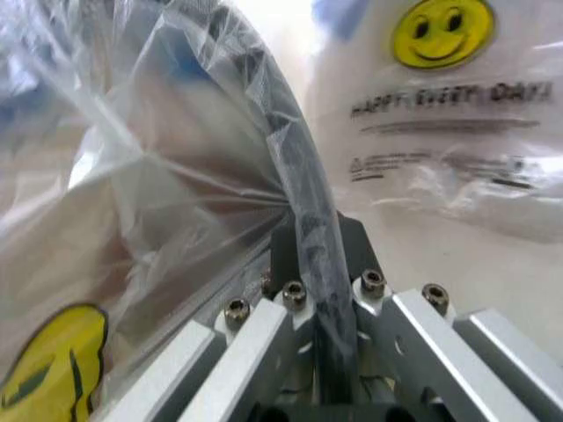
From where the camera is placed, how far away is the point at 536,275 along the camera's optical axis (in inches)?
13.47

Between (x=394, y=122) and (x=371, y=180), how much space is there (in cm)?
6.8

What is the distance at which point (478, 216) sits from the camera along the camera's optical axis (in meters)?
0.35

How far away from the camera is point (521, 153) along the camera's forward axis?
0.995ft

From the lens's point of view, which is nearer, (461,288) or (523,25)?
(523,25)

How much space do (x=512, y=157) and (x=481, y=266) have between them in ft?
0.41

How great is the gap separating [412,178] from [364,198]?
6.8 cm

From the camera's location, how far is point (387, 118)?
38.5 centimetres

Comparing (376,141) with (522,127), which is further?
(376,141)

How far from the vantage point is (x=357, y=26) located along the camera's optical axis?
323mm

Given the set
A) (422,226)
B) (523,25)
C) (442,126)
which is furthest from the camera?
(422,226)

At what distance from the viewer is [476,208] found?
1.141 ft

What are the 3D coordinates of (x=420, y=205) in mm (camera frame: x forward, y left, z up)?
(398, -197, 7)

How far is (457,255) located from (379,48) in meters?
0.24

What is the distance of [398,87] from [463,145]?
0.10 meters

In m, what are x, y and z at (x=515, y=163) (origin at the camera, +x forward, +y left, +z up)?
(0.309, -0.259, 0.039)

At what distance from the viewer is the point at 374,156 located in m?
0.41

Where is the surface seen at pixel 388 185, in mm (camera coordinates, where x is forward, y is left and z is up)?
(412, -158, 28)

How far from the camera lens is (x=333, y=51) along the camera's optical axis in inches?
13.15

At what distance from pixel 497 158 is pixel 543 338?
0.618 ft

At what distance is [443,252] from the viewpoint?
413 millimetres

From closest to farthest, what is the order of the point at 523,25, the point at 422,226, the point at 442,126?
the point at 523,25 → the point at 442,126 → the point at 422,226

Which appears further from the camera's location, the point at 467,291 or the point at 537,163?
the point at 467,291
